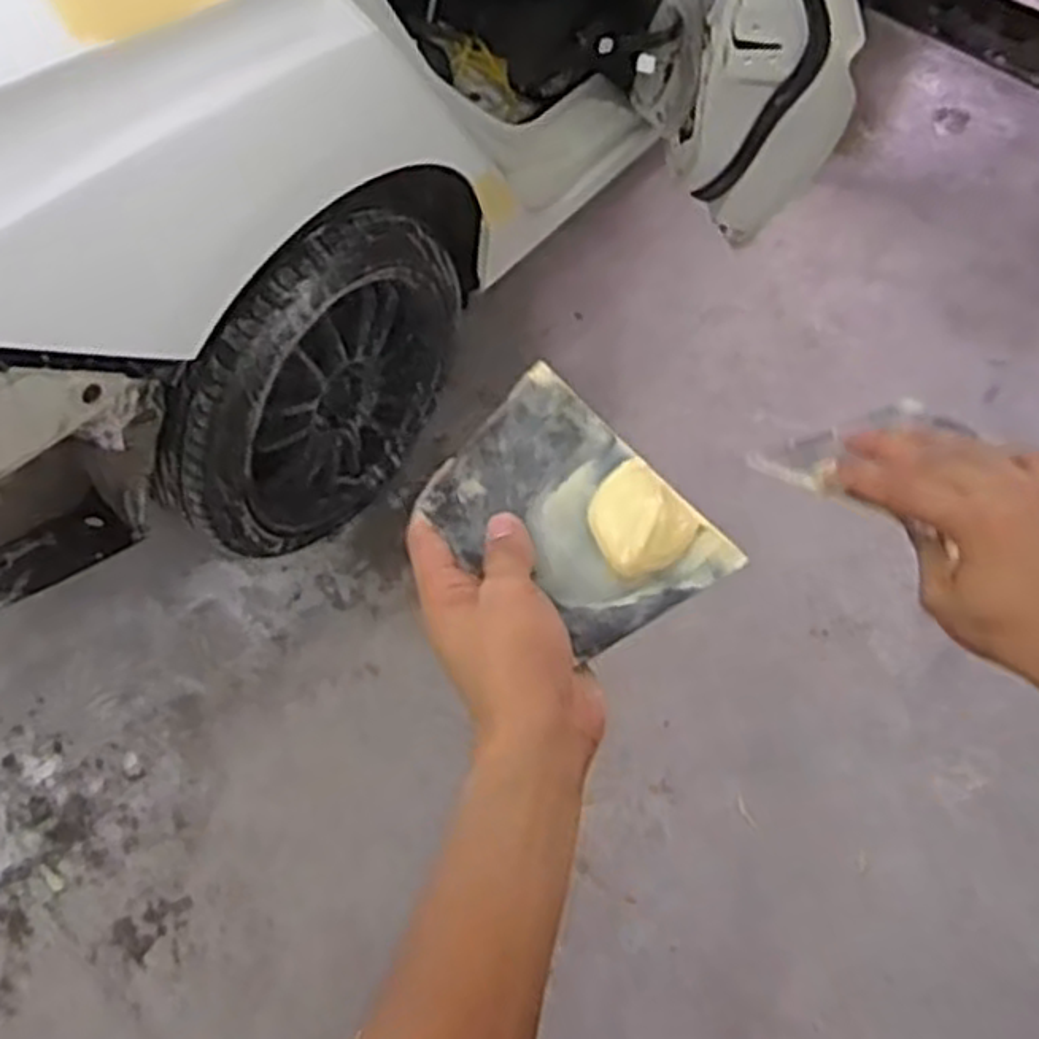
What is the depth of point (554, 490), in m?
0.50
